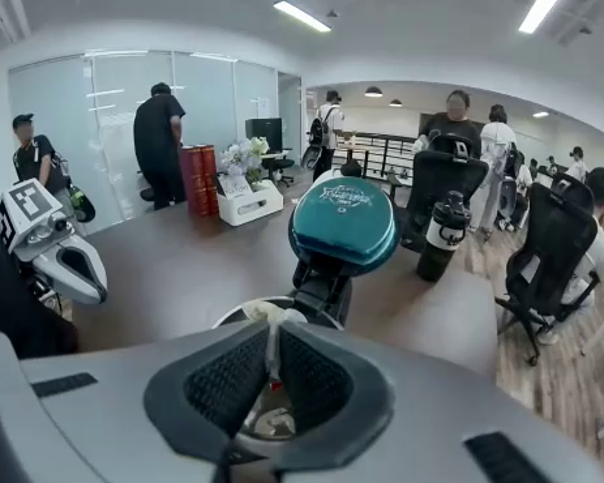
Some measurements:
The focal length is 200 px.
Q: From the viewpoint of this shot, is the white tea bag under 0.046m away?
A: nope
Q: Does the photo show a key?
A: nope
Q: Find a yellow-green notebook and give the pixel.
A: I can't answer that: there isn't a yellow-green notebook in the photo.
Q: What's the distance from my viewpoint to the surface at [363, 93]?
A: Approximately 3.91m.
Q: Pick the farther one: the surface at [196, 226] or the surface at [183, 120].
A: The surface at [183, 120] sits farther back.
